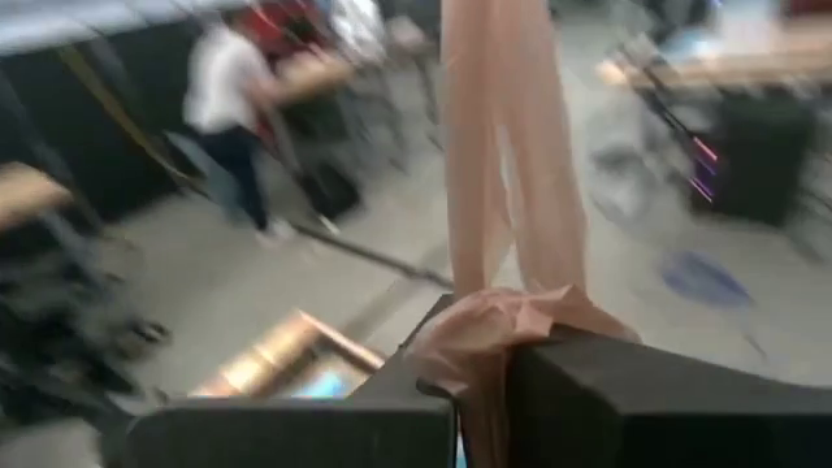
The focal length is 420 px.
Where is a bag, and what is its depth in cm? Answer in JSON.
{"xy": [330, 190], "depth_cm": 333.4}
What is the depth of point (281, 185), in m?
4.100
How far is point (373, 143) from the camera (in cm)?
423.2
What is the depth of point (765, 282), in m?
1.833
